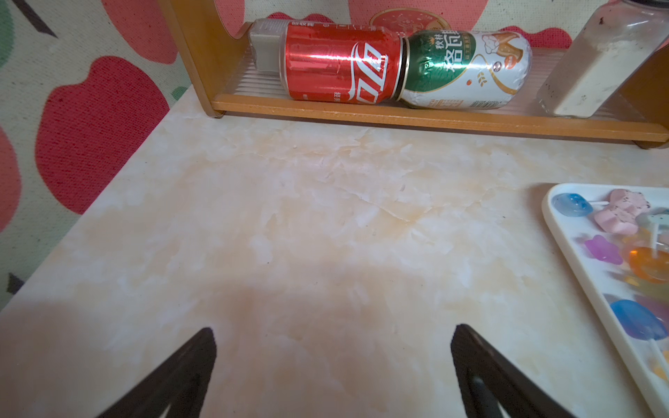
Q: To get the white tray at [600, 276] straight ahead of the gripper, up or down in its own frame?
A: down
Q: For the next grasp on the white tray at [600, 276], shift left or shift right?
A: right
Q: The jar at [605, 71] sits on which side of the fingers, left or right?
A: right
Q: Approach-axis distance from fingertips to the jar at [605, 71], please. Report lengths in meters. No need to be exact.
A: 0.18
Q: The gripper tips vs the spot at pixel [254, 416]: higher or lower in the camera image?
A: higher
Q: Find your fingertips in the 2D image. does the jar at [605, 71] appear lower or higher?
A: higher
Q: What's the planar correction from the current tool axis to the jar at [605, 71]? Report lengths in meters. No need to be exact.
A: right 0.25, then up 0.09
